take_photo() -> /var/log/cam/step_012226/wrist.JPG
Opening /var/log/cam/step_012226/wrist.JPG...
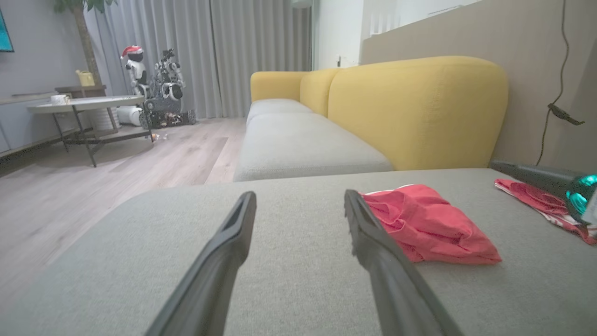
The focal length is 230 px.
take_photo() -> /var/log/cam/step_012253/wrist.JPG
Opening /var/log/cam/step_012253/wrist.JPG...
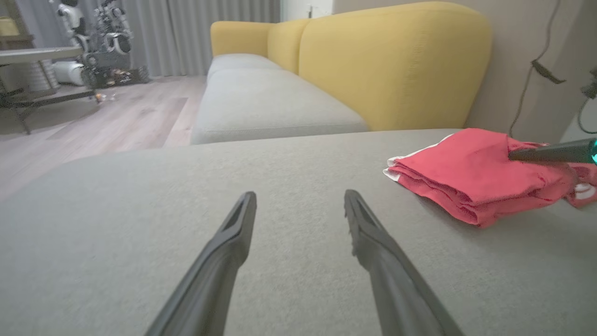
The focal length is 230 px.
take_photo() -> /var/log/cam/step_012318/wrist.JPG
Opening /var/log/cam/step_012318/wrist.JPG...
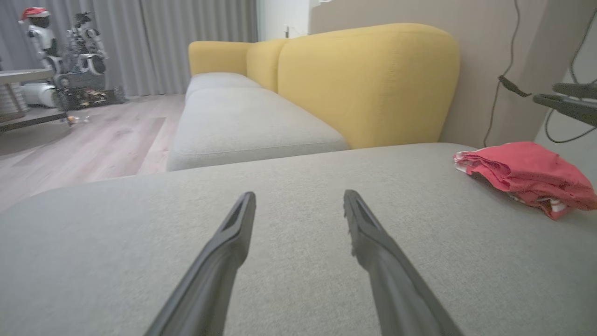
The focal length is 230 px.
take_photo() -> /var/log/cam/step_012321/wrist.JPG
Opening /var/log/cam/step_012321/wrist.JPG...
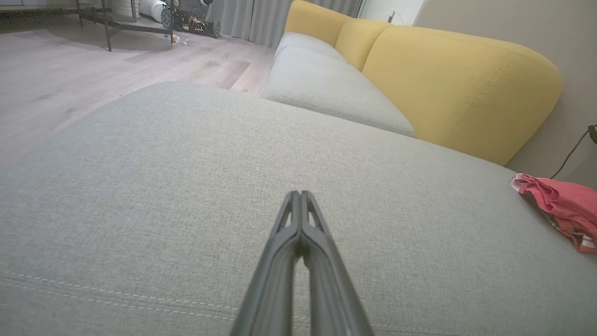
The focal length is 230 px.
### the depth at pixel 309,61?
Its depth is about 1117 millimeters.

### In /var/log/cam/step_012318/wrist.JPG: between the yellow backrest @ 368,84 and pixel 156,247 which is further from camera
I'd go with the yellow backrest @ 368,84.

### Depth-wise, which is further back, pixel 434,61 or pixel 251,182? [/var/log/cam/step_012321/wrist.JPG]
Pixel 434,61, it's more distant.

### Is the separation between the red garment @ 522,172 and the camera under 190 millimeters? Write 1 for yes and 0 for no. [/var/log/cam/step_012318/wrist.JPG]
0

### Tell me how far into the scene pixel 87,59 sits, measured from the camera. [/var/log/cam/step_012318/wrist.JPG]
Around 2438 millimeters.

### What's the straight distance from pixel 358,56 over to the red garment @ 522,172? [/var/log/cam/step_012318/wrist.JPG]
Looks like 583 millimeters.

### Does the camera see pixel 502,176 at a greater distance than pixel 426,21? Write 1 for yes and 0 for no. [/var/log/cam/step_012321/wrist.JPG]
0

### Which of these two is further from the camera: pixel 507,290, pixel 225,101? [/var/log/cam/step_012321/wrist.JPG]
Probably pixel 225,101.

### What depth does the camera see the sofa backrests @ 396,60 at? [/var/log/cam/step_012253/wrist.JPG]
664 millimeters or so.

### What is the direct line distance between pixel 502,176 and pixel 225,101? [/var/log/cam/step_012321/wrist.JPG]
Estimated: 666 millimeters.

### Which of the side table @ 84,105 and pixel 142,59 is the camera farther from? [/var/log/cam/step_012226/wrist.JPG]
Pixel 142,59 is the farther one.

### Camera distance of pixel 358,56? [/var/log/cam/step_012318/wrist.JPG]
740 millimeters or so.

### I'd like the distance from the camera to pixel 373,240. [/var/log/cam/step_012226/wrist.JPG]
Somewhere near 78 millimeters.

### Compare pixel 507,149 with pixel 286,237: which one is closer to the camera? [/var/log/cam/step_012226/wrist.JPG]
The nearer one is pixel 286,237.

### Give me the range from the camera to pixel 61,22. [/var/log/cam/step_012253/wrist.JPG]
About 2406 millimeters from the camera.

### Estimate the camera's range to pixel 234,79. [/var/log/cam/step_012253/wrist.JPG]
It's about 1101 millimeters away.

